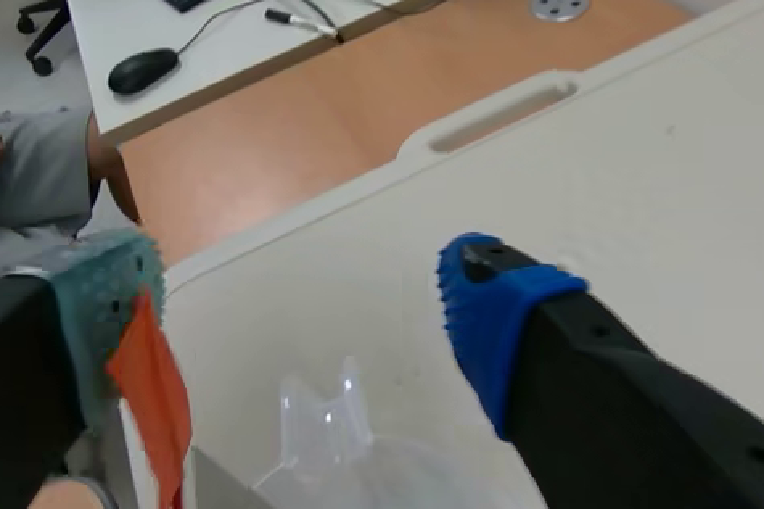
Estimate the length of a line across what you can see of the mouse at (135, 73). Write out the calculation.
Actual span ≈ 10.1 cm
Edge pixels: (111, 88), (174, 52)
Apparent span = √((174 - 111)² + (88 - 52)²) = 73 px
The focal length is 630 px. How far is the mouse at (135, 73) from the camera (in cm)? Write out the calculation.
Distance from the camera = focal length × actual span / apparent span = 630 × 10.1 / 73 = 87.2 cm
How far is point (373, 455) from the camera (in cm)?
28.3
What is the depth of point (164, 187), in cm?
75.4
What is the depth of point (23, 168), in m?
1.092
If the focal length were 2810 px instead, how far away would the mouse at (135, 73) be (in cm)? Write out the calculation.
Distance from the camera = focal length × actual span / apparent span = 2810 × 10.1 / 73 = 388.8 cm
